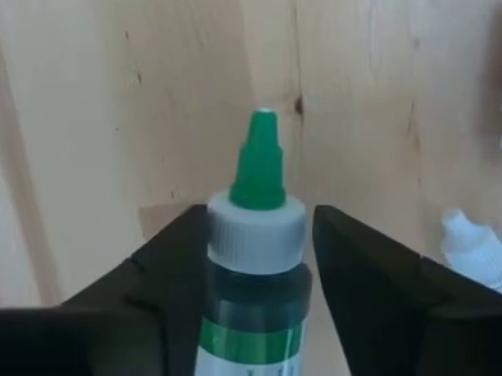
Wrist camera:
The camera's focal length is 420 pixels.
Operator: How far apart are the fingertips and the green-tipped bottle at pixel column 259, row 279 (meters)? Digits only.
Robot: 0.016
